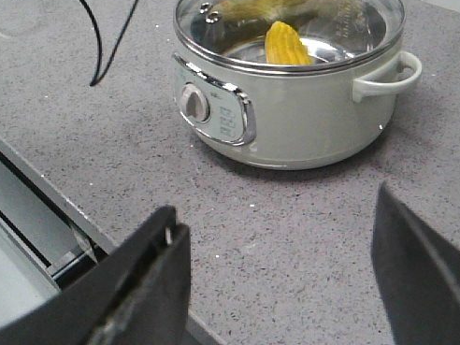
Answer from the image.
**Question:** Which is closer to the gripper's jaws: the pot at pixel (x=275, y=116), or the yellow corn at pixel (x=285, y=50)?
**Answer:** The pot.

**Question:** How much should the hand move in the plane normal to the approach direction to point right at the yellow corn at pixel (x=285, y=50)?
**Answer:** 0.5 inches to the right; 1.7 inches down.

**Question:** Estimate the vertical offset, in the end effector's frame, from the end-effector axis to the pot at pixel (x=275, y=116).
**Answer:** 3.1 inches down.

